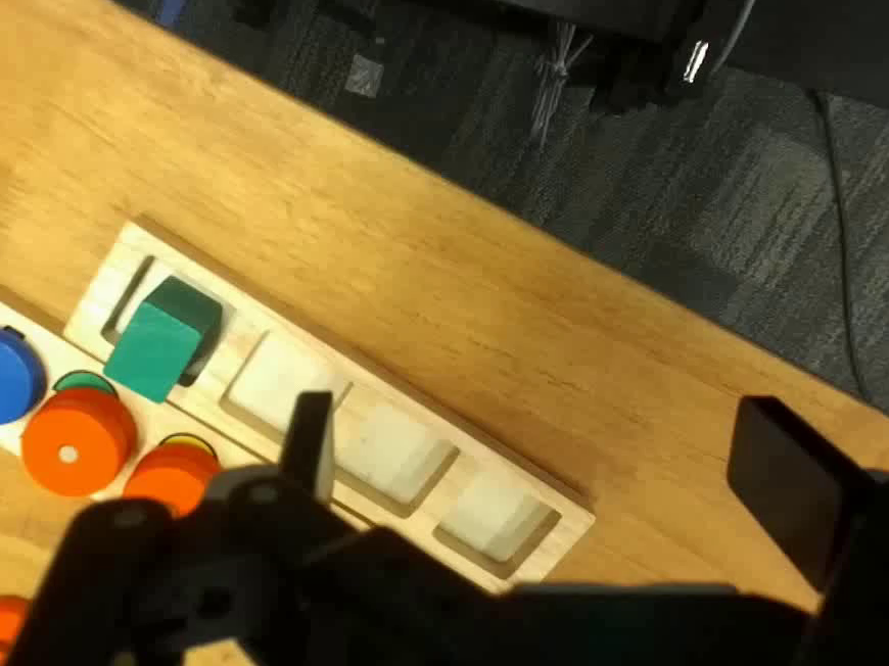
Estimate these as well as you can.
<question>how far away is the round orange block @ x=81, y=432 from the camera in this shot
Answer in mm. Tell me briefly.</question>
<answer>From the lens, the round orange block @ x=81, y=432 is about 271 mm away.</answer>
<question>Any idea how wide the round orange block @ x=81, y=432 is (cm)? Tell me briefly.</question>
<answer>A gripper closing on the round orange block @ x=81, y=432 needs an opening of about 3.6 cm.</answer>
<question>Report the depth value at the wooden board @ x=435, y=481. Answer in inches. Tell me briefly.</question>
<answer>The camera is separated from the wooden board @ x=435, y=481 by 11.9 in.</answer>
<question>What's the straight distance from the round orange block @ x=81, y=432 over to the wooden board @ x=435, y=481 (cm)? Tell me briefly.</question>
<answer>The round orange block @ x=81, y=432 and the wooden board @ x=435, y=481 sit about 13.5 cm from each other.</answer>
